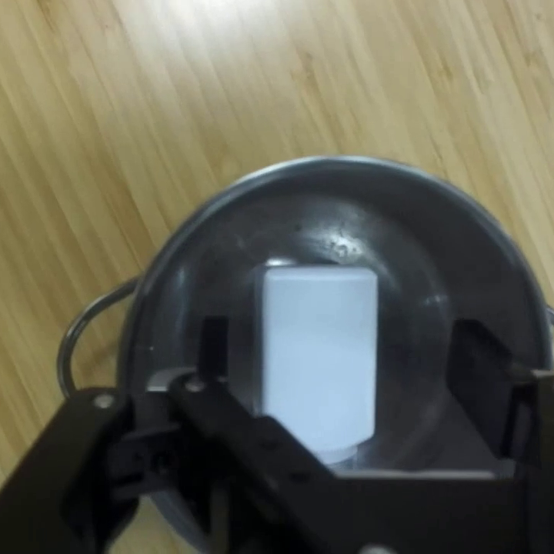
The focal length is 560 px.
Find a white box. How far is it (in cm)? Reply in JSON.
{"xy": [318, 346], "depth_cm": 16.1}
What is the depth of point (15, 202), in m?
0.195
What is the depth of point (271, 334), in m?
0.160
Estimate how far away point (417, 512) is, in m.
0.088
